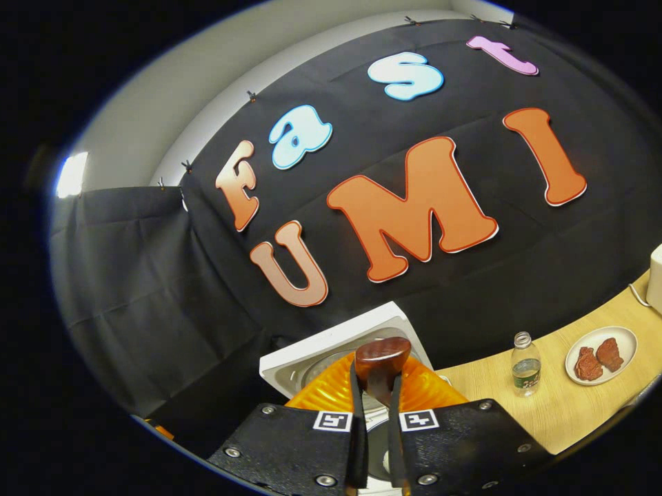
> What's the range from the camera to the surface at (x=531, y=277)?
Its depth is about 38.3 centimetres.
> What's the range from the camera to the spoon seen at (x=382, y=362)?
Its depth is about 9.3 centimetres.
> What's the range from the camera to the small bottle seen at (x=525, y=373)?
Its depth is about 21.1 centimetres.
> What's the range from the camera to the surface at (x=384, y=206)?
Its depth is about 51.2 centimetres.
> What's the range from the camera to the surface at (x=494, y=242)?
Its depth is about 41.7 centimetres.
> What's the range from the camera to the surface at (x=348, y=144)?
Its depth is about 52.6 centimetres.
